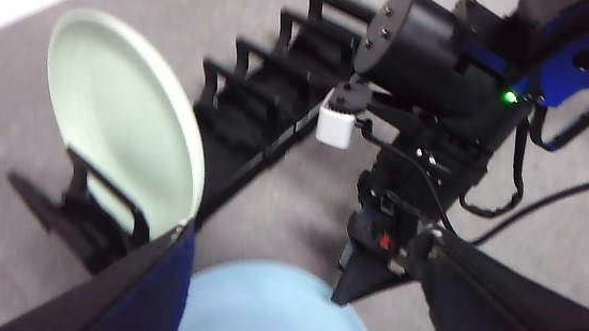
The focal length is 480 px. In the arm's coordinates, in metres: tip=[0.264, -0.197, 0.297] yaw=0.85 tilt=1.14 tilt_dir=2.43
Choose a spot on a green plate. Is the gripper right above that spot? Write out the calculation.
Green plate: pixel (124, 115)
Where the gripper would land: below the image
Offset right in the image ≈ -0.164 m
Offset up in the image ≈ 0.244 m
Image right, in the arm's axes = (cos(yaw), sin(yaw)) = (cos(0.85), sin(0.85)) = (0.660, 0.751)
Image up, in the arm's axes = (-sin(yaw), cos(yaw)) = (-0.751, 0.660)
Move = offset right × image right + offset up × image up = -0.164 × (0.660, 0.751) + 0.244 × (-0.751, 0.660) = (-0.291, 0.038) m
New position = tip + move = (0.264, -0.197) + (-0.291, 0.038) = (-0.027, -0.159) m
Distance to move = √((-0.291)² + 0.038²) = 0.293 m
Lined up (within 0.02 m)? 0.293 ≥ 0.02, so no
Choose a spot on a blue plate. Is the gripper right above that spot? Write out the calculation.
Blue plate: pixel (262, 329)
Where the gripper would land: below the image
Offset right in the image ≈ -0.045 m
Offset up in the image ≈ 0.096 m
Image right, in the arm's axes = (cos(yaw), sin(yaw)) = (cos(0.85), sin(0.85)) = (0.660, 0.751)
Image up, in the arm's axes = (-sin(yaw), cos(yaw)) = (-0.751, 0.660)
Move = offset right × image right + offset up × image up = -0.045 × (0.660, 0.751) + 0.096 × (-0.751, 0.660) = (-0.102, 0.030) m
New position = tip + move = (0.264, -0.197) + (-0.102, 0.030) = (0.162, -0.167) m
Distance to move = √((-0.102)² + 0.030²) = 0.106 m
Lined up (within 0.02 m)? 0.106 ≥ 0.02, so no
